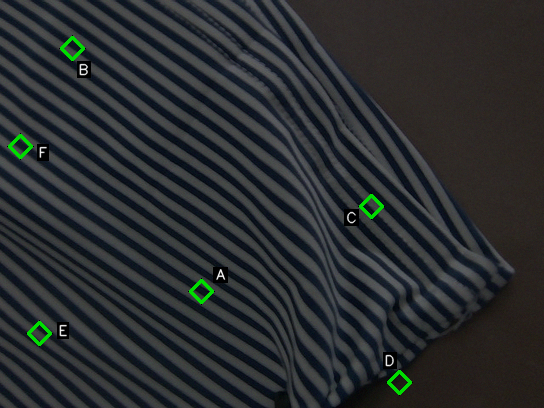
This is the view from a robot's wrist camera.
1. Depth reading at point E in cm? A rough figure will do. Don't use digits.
sixteen centimetres
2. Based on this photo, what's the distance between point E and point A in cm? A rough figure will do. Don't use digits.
seven centimetres
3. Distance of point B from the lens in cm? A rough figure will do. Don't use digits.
seventeen centimetres
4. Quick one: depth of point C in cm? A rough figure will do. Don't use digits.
sixteen centimetres
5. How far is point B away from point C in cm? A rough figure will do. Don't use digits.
fourteen centimetres
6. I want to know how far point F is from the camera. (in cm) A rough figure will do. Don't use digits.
seventeen centimetres
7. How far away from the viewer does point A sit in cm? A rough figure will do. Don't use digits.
sixteen centimetres
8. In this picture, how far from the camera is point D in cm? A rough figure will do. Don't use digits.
fifteen centimetres
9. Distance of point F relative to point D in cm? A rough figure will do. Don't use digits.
nineteen centimetres
